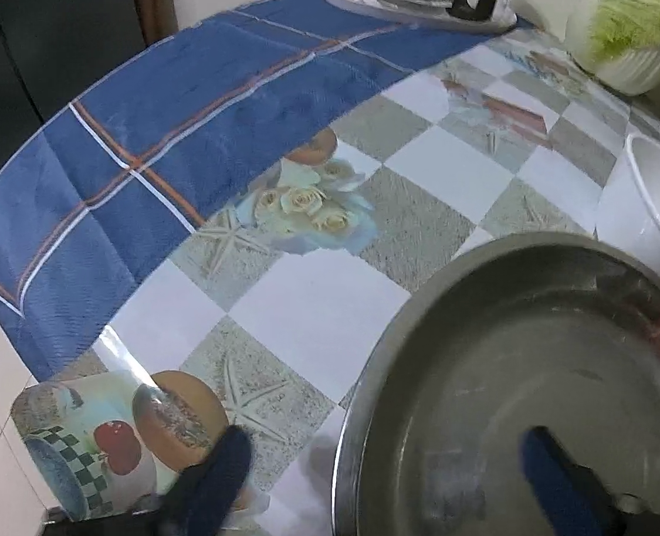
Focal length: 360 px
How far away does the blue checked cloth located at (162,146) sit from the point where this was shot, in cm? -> Approximately 22.5 cm.
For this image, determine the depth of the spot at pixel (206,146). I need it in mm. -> I'd say 221 mm.
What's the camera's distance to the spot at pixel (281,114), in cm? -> Depth: 23.6 cm.
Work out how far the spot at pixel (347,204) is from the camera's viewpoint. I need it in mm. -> About 195 mm from the camera.
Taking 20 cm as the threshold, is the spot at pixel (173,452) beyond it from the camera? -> nope
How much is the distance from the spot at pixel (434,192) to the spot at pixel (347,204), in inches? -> Just about 2.0 in.
